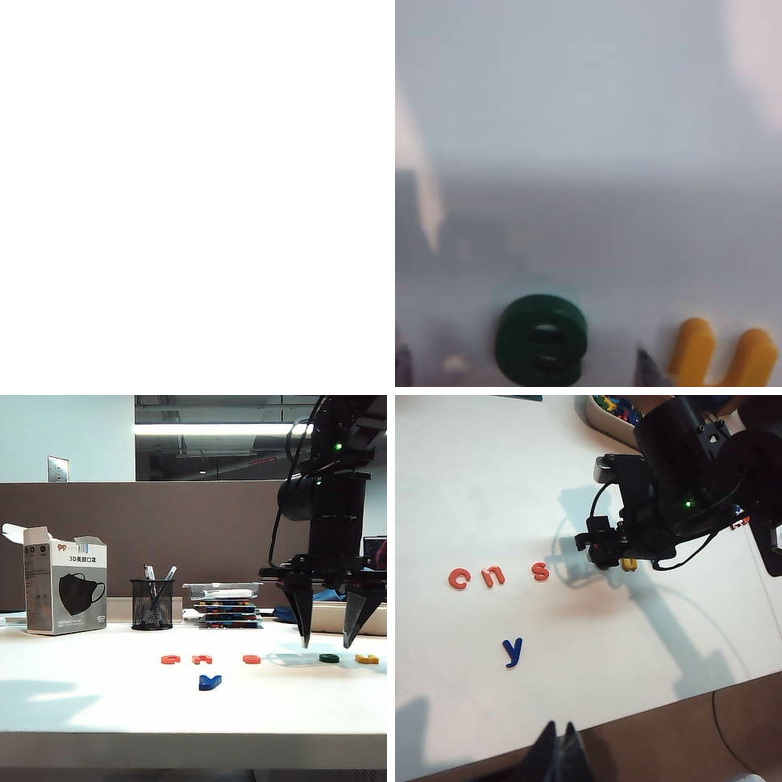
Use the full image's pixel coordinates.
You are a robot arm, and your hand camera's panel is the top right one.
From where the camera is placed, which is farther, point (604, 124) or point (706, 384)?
point (706, 384)

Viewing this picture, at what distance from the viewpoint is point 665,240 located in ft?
0.370

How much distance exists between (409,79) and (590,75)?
3.9cm

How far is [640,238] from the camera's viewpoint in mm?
112

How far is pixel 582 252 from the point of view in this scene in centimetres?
11.3

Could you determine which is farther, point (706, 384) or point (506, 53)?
point (706, 384)

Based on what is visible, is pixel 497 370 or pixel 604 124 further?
pixel 497 370

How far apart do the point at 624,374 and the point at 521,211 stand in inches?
2.07

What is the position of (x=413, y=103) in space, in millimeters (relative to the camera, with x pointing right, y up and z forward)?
(-38, 19, 100)

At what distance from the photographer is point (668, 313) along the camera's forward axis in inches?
4.71

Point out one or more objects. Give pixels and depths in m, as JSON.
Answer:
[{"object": "yellow letter", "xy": [753, 370], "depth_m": 0.119}]

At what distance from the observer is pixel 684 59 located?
0.322ft

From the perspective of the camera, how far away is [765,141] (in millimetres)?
105

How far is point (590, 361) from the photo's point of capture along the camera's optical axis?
0.124m

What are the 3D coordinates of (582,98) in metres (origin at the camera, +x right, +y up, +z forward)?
(-0.001, 0.020, 0.100)

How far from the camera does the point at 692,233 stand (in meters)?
0.112

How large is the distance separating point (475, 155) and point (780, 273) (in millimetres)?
77
